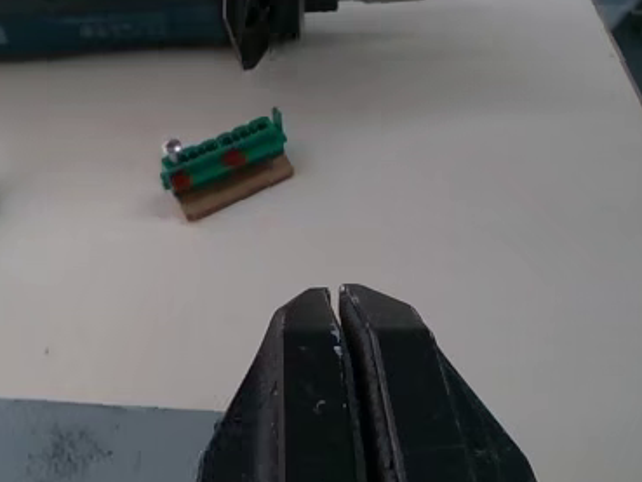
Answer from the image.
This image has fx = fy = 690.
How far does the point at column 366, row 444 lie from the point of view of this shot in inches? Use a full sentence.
The point at column 366, row 444 has a depth from the camera of 2.7 inches.
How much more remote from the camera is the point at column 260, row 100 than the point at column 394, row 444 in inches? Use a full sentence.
Relative to the camera, the point at column 260, row 100 is deeper than the point at column 394, row 444 by 8.5 inches.
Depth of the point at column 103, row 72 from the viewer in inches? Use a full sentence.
The image puts the point at column 103, row 72 at a depth of 11.6 inches.
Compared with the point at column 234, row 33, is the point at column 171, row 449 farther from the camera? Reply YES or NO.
NO.
